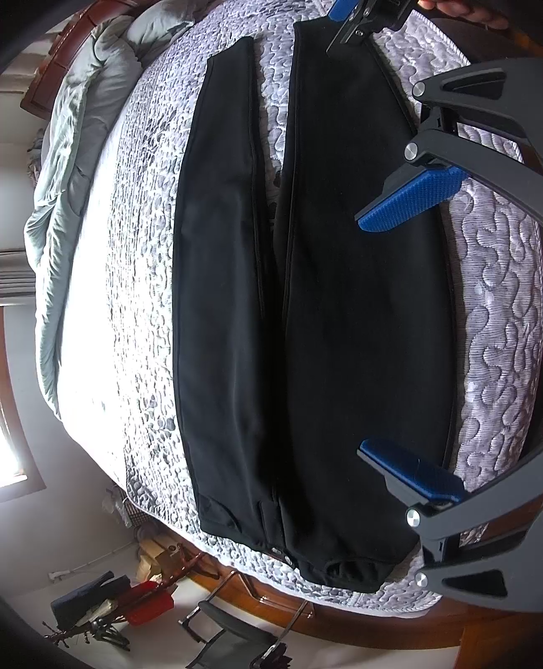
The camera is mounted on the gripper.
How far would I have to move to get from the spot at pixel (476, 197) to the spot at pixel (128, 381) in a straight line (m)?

My estimate is 0.640 m.

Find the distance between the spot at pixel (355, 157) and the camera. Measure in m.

0.203 m.

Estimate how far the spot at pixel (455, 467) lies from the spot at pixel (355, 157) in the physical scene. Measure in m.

It's about 0.319 m.

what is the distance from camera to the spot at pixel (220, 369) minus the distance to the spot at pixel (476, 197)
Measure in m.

0.145 m.

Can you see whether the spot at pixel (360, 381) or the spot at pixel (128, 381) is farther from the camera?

The more distant is the spot at pixel (128, 381).

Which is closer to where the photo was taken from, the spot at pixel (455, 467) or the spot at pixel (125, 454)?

It's the spot at pixel (455, 467).

